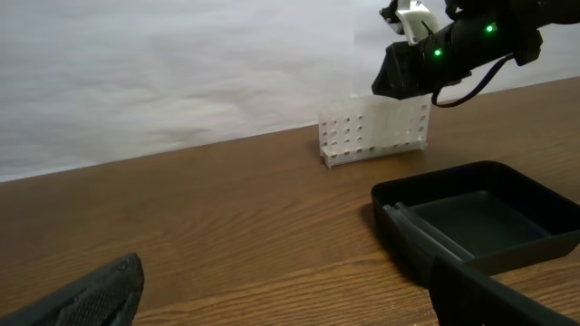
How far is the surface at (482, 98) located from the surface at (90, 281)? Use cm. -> 82.9
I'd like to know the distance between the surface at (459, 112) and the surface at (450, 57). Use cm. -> 37.1
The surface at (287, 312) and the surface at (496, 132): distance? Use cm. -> 50.7
